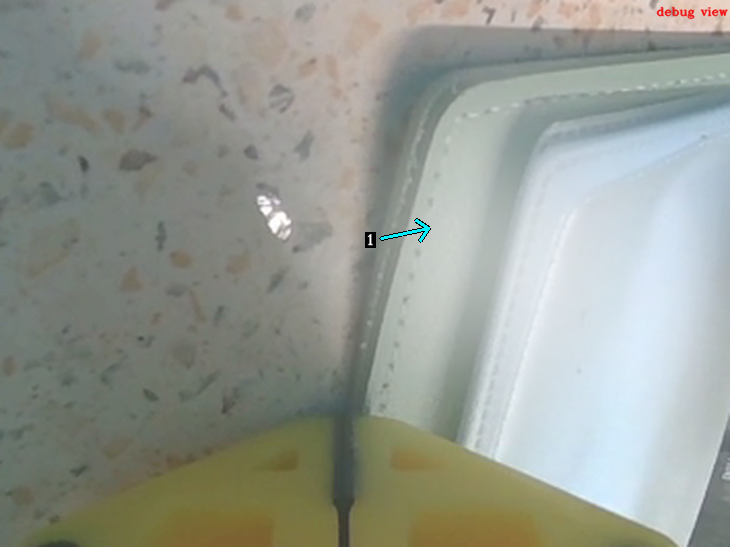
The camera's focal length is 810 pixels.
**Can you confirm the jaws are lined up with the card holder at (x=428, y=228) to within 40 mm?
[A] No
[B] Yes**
B

